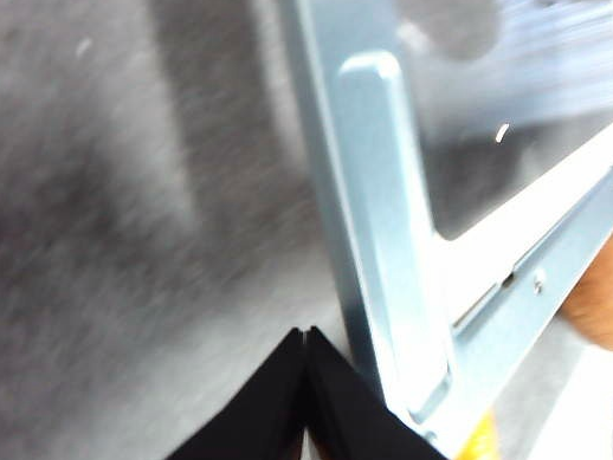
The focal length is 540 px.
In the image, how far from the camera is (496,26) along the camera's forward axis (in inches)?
9.91

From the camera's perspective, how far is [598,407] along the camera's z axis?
1.365 ft

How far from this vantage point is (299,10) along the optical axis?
0.333ft

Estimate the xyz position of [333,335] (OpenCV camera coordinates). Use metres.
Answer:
(0.008, 0.033, 0.171)

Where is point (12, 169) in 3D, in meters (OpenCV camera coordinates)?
(-0.055, -0.011, 0.100)

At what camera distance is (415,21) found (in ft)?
0.657

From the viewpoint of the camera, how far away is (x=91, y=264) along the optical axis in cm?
11.2

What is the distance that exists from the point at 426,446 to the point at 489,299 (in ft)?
0.273

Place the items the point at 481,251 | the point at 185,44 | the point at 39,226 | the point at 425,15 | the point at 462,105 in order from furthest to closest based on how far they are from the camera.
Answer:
the point at 462,105
the point at 425,15
the point at 481,251
the point at 185,44
the point at 39,226

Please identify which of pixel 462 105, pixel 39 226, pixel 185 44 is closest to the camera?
pixel 39 226

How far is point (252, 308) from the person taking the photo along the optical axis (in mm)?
146

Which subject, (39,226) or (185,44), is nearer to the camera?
(39,226)

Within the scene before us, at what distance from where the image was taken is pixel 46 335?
4.15 inches

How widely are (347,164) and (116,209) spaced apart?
51 mm

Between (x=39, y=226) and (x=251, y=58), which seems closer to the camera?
(x=39, y=226)

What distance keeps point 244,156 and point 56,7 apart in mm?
55

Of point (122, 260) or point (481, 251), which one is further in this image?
point (481, 251)

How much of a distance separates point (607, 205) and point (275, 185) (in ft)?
0.534

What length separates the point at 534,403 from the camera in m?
0.311

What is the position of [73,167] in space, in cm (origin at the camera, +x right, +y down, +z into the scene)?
(-4.7, -1.3, 10.9)

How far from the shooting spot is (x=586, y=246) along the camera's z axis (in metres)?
0.204

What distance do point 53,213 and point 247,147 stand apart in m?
0.054

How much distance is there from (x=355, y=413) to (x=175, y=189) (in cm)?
6.9
